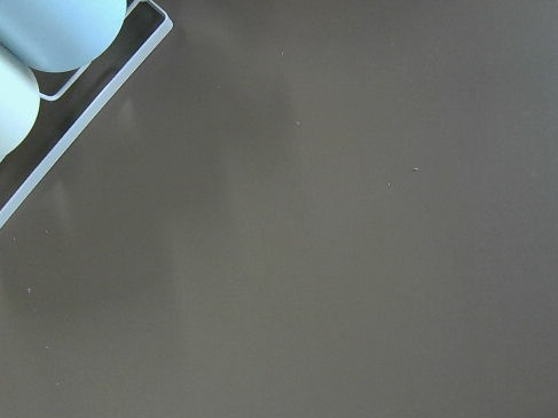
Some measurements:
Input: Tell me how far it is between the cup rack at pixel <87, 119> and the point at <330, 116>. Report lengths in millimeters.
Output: 175 mm
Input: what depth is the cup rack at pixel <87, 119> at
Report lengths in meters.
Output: 0.39 m
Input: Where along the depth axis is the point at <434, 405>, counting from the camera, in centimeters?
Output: 36 cm
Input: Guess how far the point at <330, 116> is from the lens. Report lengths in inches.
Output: 15 in
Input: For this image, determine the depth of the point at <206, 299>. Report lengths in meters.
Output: 0.38 m
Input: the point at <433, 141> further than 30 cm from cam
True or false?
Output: True
